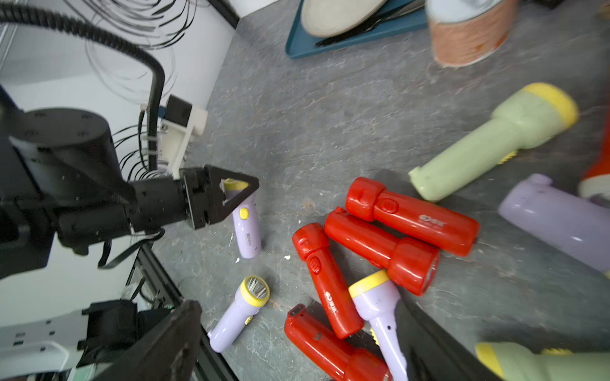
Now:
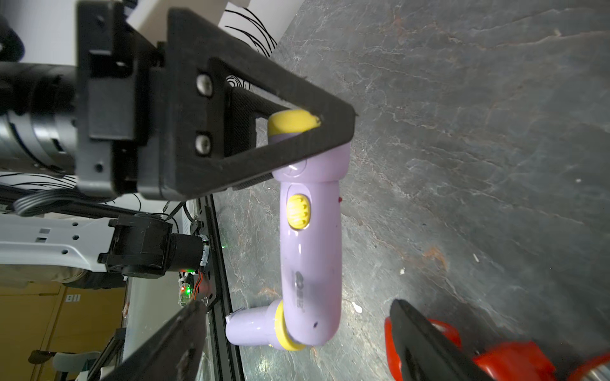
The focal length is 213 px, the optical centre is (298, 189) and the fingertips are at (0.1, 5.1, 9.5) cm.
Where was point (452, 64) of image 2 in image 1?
[286, 122]
